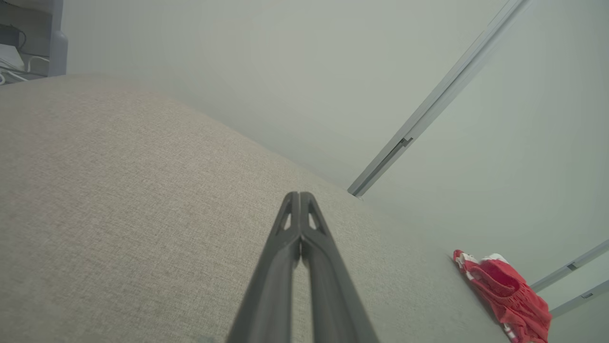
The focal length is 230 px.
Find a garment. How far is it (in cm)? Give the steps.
Position in the image: (509, 297)
Edges: (488, 305), (524, 279)
Size in the image = √((524 - 488)² + (305 - 279)²) = 44 px
True size ≈ 7.6 cm
Depth = focal length × true size / size in the image = 230 × 7.6 / 44 = 39.7 cm
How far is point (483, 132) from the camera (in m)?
0.698
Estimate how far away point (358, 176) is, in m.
0.786
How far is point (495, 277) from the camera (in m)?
0.424
